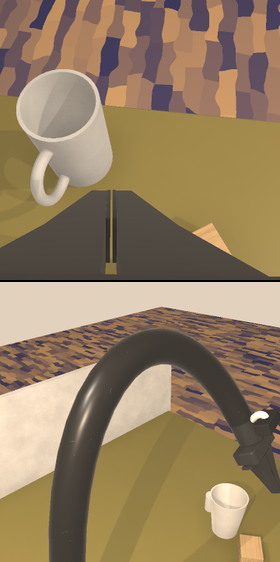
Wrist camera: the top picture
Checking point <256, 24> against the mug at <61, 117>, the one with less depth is the mug at <61, 117>.
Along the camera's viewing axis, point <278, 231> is 31.6cm out.
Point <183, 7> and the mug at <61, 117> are 129.9cm apart.
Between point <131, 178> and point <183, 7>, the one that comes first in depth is point <131, 178>.
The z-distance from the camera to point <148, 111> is 37.3cm.
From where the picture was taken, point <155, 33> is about 140.0cm away.
